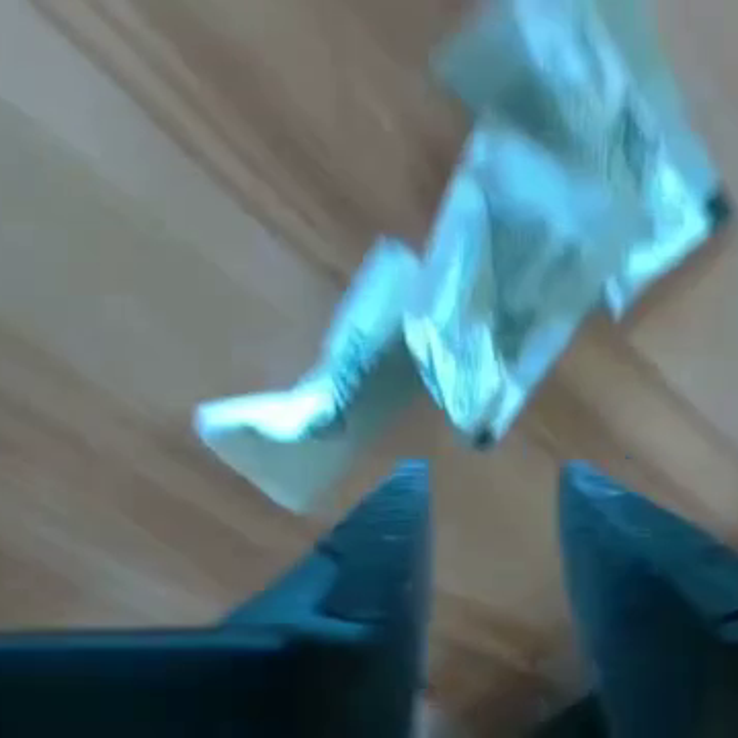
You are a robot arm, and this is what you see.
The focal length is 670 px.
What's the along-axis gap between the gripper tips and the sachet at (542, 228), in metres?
0.015

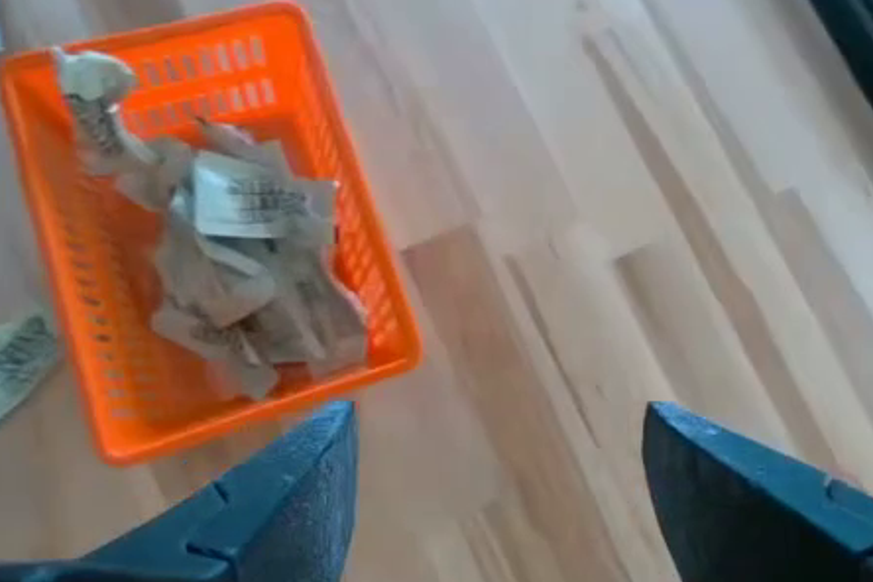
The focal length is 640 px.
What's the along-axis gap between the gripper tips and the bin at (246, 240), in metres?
0.156

